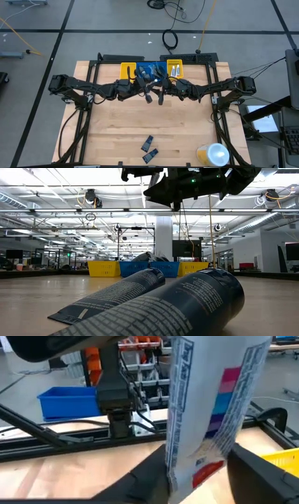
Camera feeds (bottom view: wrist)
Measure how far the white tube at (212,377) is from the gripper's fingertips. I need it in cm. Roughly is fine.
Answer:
Close to 6 centimetres.
